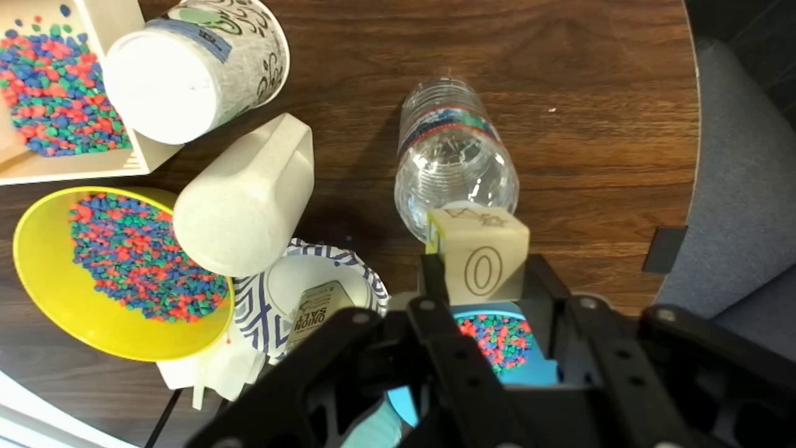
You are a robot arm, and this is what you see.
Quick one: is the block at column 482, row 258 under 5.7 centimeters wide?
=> yes
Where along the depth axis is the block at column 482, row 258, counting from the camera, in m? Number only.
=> 0.158
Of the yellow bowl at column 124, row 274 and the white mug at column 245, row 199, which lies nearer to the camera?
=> white mug
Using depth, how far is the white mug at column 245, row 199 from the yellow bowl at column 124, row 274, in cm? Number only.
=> 21.6
